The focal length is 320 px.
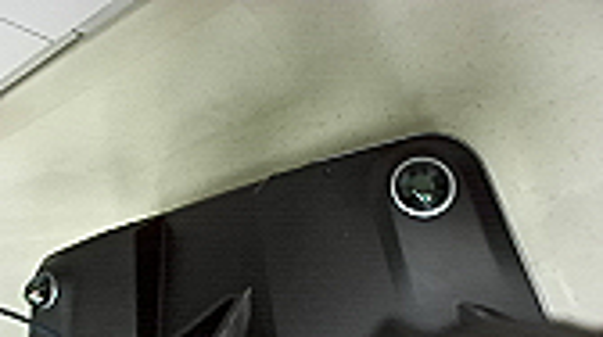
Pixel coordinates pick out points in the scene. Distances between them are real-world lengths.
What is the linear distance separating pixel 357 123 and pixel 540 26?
1.061ft

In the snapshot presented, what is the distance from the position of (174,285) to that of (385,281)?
0.285m

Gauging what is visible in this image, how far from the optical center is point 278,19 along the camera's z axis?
2.281 feet

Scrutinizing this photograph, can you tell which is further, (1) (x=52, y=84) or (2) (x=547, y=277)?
(1) (x=52, y=84)

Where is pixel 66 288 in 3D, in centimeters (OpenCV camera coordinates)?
(-33.1, 17.1, 45.8)

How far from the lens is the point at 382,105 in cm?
59.5

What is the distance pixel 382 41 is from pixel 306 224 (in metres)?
0.436

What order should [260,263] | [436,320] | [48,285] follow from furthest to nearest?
[48,285]
[260,263]
[436,320]

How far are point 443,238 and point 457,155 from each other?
7.2 centimetres

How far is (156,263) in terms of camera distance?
0.439 metres

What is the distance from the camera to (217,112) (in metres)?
0.730

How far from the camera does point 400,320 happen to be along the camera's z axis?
0.900 ft

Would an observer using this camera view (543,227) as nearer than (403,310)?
No

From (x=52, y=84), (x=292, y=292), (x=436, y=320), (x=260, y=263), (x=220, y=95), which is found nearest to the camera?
(x=436, y=320)

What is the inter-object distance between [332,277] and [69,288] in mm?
391

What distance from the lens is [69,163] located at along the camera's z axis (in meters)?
0.901

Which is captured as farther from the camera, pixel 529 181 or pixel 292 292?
pixel 529 181

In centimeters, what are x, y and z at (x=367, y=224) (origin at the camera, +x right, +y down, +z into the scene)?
(6.2, 5.2, 30.0)

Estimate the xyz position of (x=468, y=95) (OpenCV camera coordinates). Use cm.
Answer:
(28.0, -12.3, 54.1)

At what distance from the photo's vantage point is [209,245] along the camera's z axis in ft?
1.387

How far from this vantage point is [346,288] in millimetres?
297

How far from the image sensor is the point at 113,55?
876 mm

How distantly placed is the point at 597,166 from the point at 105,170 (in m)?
1.009
